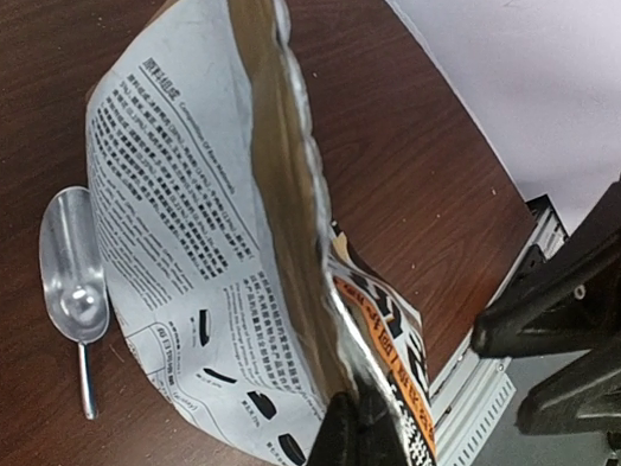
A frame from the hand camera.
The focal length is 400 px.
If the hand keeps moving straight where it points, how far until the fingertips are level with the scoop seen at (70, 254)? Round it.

The along-axis distance from the fingertips to the scoop seen at (70, 254) works out to 14 cm.

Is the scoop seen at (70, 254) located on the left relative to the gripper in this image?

yes

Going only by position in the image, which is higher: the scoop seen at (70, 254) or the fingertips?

The scoop seen at (70, 254) is higher in the image.

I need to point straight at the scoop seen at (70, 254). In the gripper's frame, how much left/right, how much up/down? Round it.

To line the gripper up with the scoop seen at (70, 254) in its own frame, it should move 21 cm left and 5 cm down.

